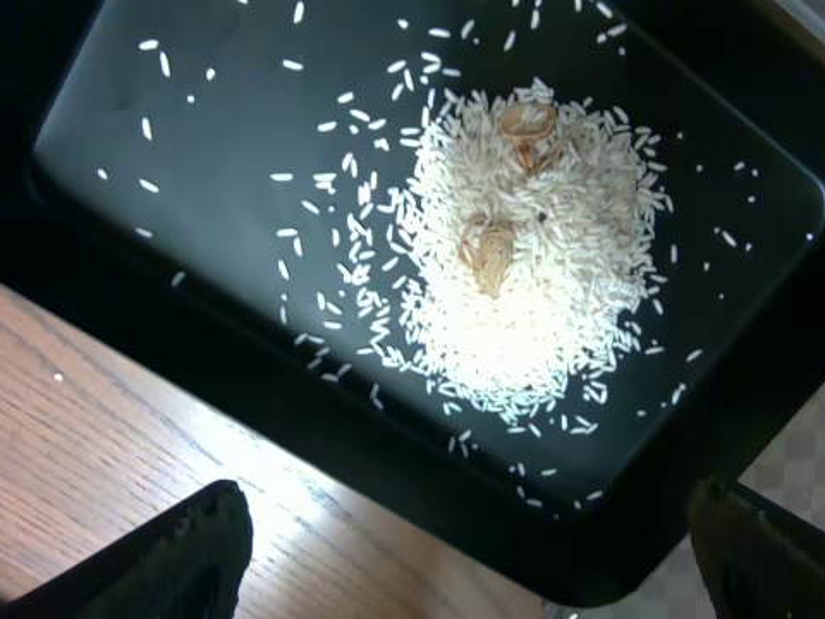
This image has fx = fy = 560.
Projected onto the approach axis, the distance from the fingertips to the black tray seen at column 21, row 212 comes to 11 cm.
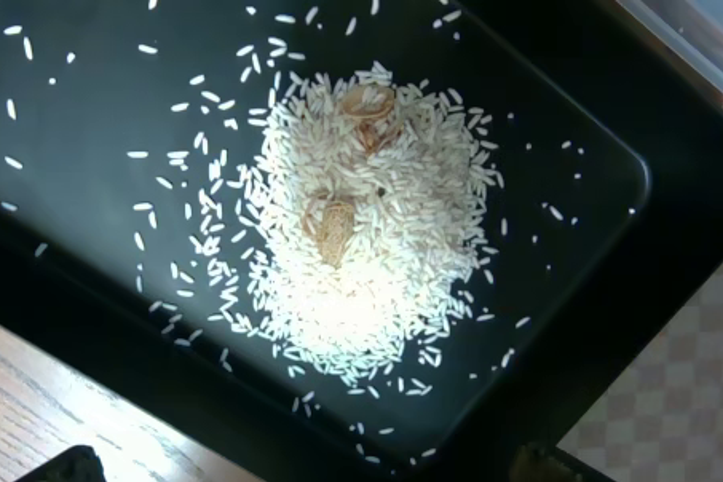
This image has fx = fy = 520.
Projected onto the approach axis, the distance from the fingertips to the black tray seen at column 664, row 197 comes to 12 cm.
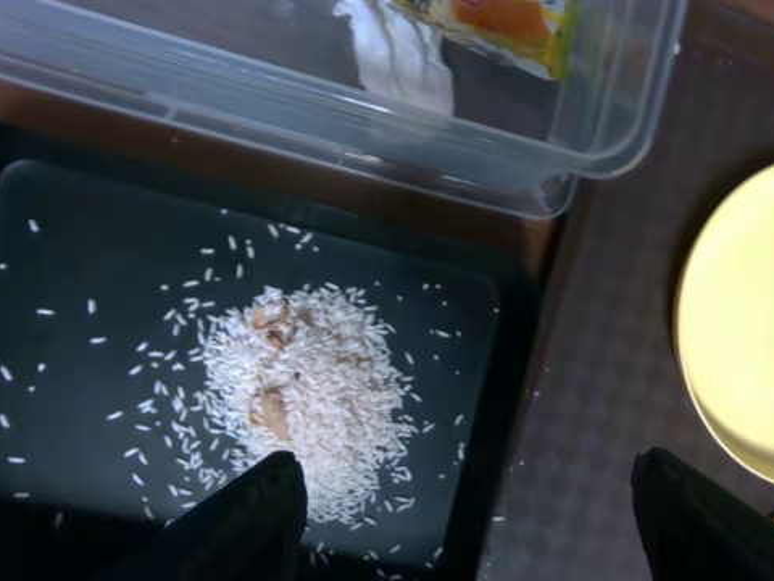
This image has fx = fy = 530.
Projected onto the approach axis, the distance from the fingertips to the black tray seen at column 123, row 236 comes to 17 cm.
